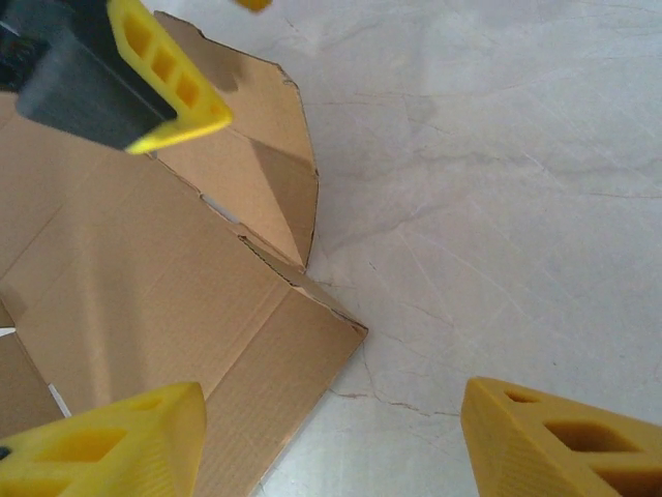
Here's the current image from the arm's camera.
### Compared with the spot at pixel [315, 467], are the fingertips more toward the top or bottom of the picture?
Top.

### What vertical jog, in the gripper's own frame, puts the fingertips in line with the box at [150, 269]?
4.8 centimeters down.

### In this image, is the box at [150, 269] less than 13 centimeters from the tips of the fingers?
No.

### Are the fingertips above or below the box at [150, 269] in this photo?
Below.

